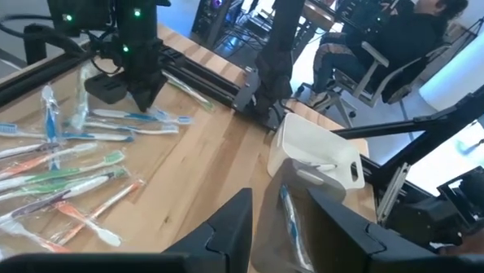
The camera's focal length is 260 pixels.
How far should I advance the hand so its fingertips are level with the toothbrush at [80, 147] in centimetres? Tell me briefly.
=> Looks like 28.0 cm.
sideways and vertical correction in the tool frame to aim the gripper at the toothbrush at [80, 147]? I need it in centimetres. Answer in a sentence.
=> You'd move 28.4 cm left and 8.0 cm down.
